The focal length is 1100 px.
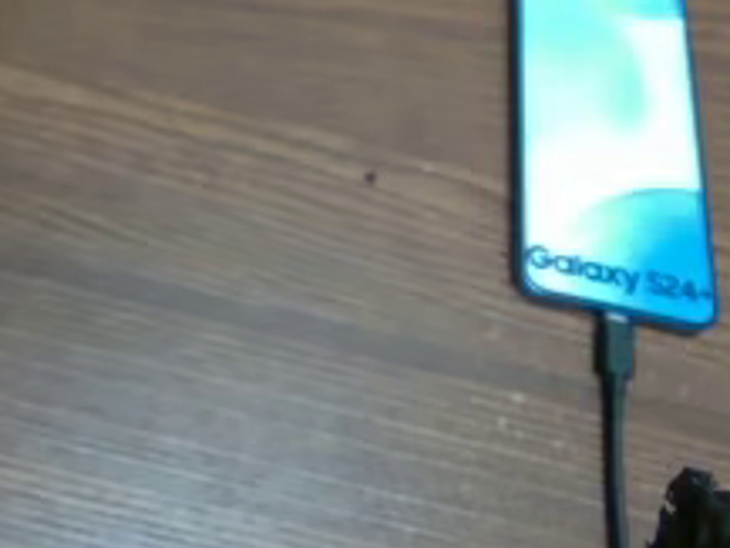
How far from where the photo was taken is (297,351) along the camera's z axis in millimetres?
368

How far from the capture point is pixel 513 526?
1.220ft

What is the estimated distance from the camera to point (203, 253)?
0.369 metres

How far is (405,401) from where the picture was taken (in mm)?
375

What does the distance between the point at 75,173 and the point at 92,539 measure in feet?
0.398

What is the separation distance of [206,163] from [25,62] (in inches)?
2.95

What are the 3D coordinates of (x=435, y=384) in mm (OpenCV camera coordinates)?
(21, 36, 381)

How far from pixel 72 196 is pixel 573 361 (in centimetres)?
18.2

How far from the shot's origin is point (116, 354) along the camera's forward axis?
344mm

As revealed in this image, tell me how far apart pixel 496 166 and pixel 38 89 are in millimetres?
173

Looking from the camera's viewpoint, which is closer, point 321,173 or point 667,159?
point 321,173

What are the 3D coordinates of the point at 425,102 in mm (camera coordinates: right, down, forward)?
(22, -67, 428)

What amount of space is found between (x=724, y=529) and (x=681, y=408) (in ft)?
1.063

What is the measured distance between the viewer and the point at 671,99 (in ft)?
1.505

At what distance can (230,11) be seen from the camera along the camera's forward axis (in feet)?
1.356

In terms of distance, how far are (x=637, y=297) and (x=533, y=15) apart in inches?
4.80

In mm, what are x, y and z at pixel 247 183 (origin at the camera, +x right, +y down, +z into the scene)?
(-42, -32, 386)

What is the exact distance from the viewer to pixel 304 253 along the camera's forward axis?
38.3 centimetres

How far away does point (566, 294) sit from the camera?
405mm
